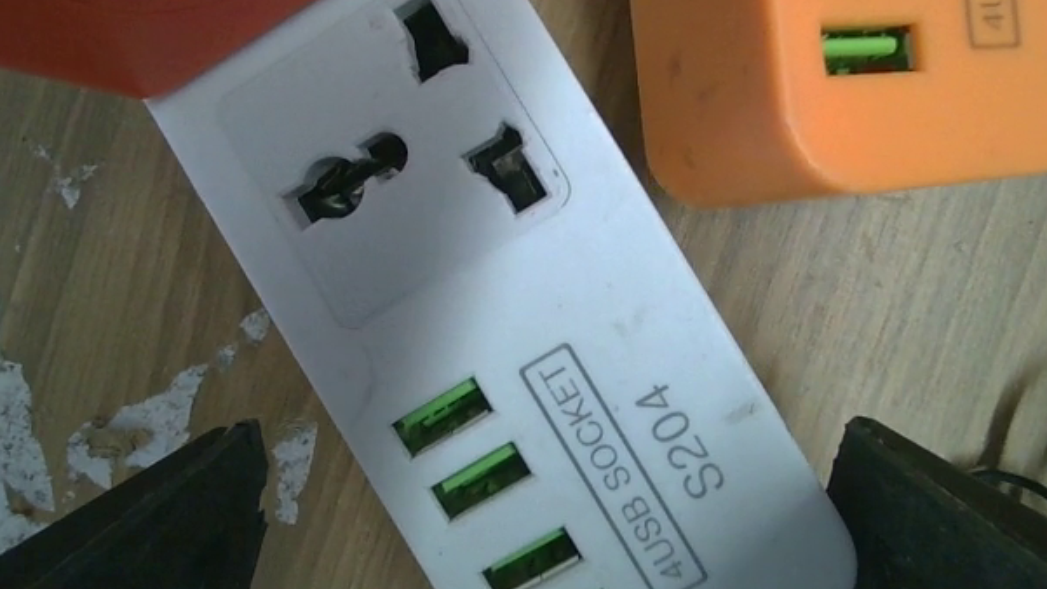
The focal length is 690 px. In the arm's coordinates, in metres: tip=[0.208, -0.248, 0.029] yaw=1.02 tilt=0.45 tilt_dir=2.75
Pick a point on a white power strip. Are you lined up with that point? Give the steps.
White power strip: pixel (537, 387)
Going straight down, the gripper lands at: (542, 466)
Error right in the image: about 0.000 m
Error up in the image: about 0.014 m
Image right, in the arm's axes = (cos(yaw), sin(yaw)) = (cos(1.02), sin(1.02)) = (0.523, 0.852)
Image up, in the arm's axes = (-sin(yaw), cos(yaw)) = (-0.852, 0.523)
Move = error right * image right + error up * image up = 0.000 * (0.523, 0.852) + 0.014 * (-0.852, 0.523) = (-0.012, 0.007) m
Target = tip + move = (0.208, -0.248) + (-0.012, 0.007) = (0.196, -0.241) m
Distance to move = sqrt((-0.012)^2 + 0.007^2) = 0.014 m
Lined up (within 0.02 m)? 0.014 < 0.02, so yes
